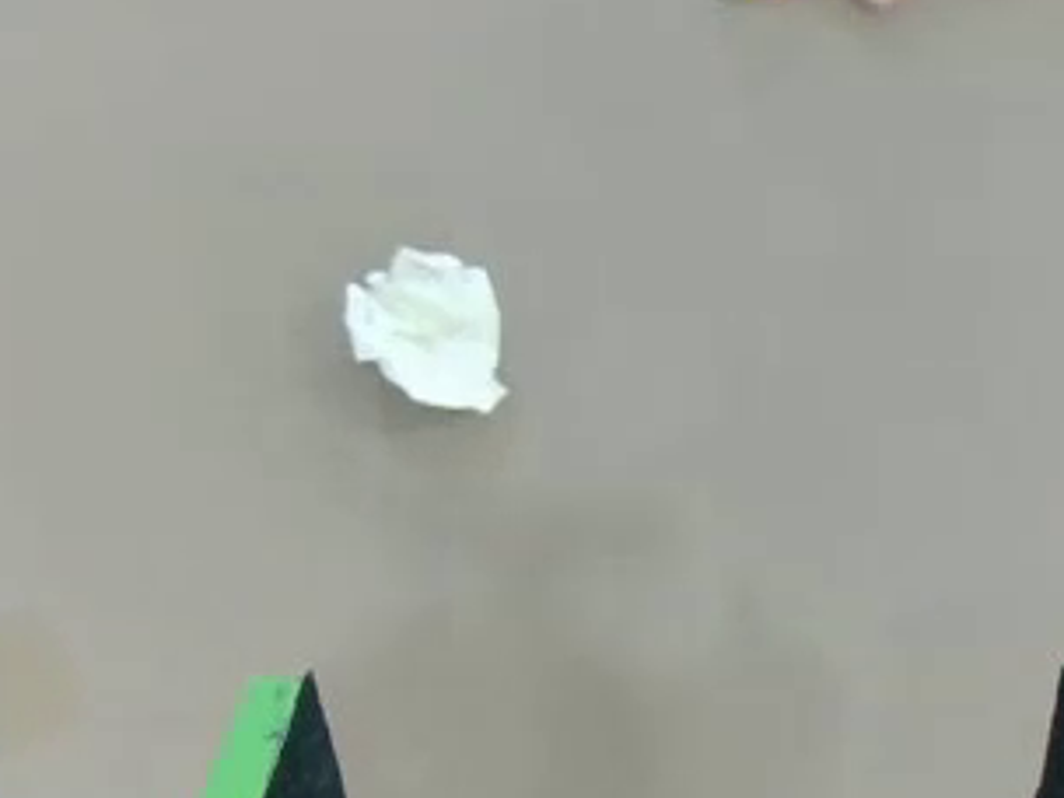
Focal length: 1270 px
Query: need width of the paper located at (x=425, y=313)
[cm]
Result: It's about 4.9 cm across.
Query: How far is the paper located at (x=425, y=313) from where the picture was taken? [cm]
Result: Roughly 40.0 cm from the viewpoint.
